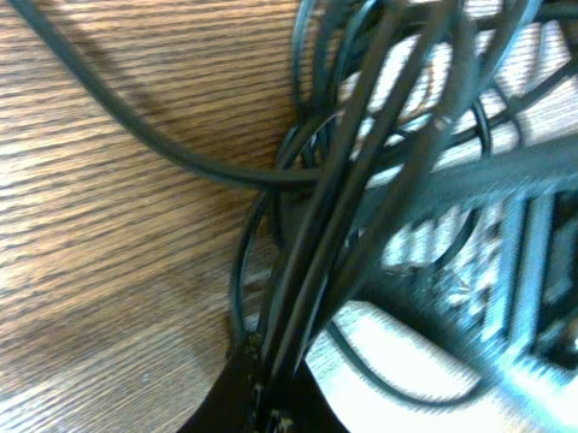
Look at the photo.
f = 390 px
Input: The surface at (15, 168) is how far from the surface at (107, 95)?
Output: 2.6 centimeters
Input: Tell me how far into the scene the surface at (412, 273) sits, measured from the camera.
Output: 9.0 centimeters
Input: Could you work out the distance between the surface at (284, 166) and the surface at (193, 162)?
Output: 2.9 centimeters
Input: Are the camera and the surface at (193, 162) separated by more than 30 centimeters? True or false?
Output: false
